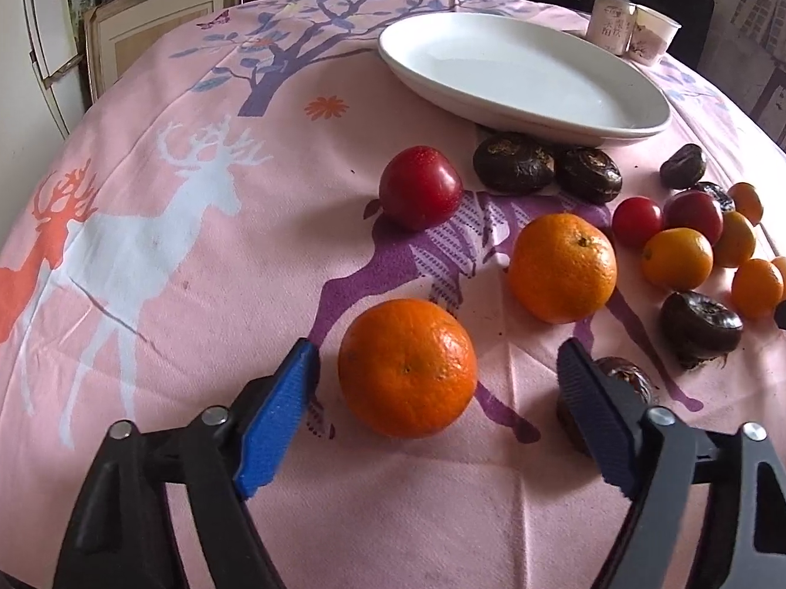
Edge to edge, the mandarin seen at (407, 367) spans 4.3 cm.
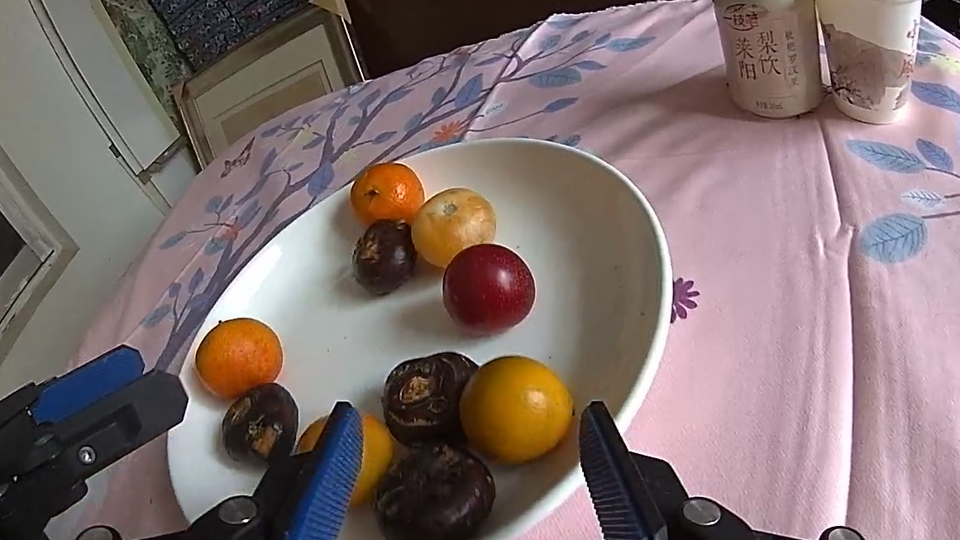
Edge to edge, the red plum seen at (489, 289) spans 4.0 cm.
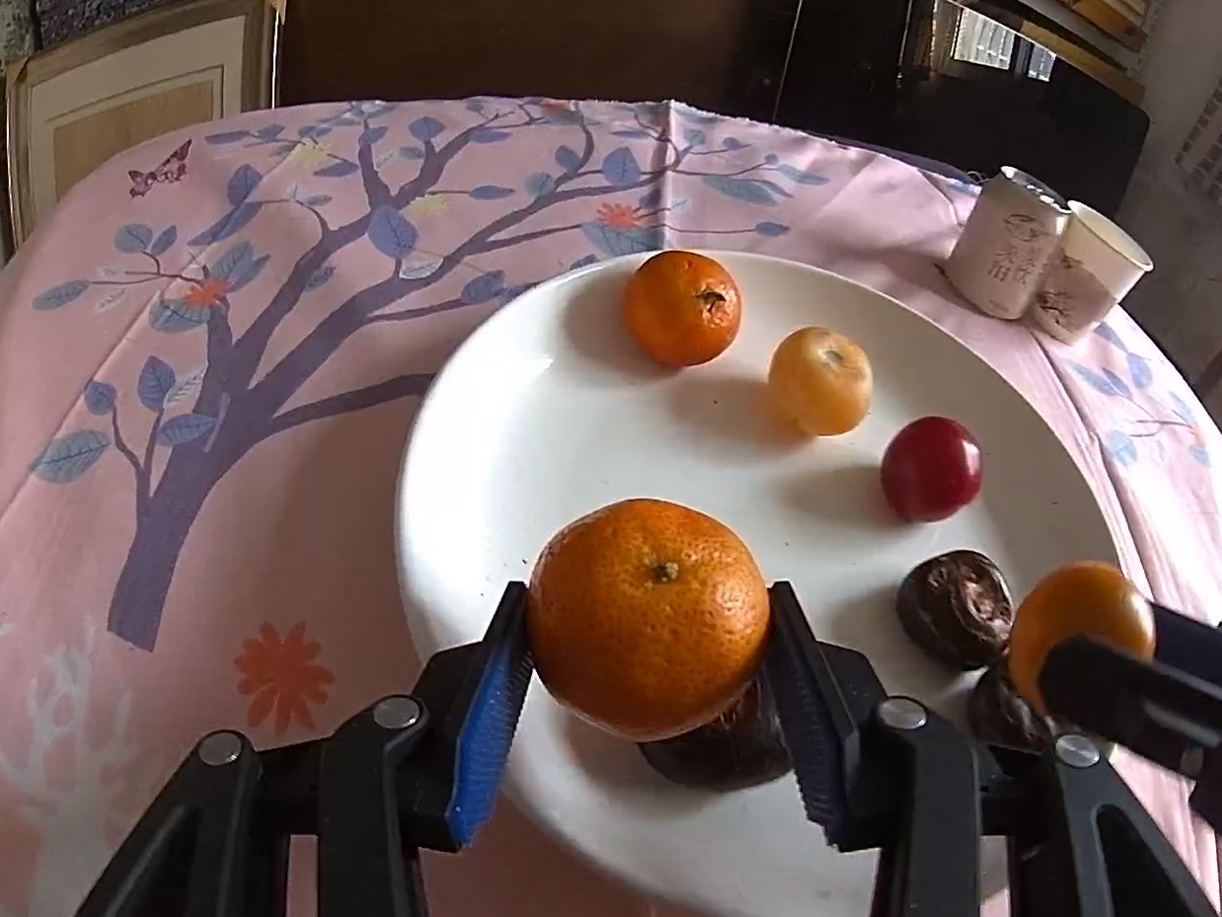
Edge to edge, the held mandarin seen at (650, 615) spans 4.2 cm.
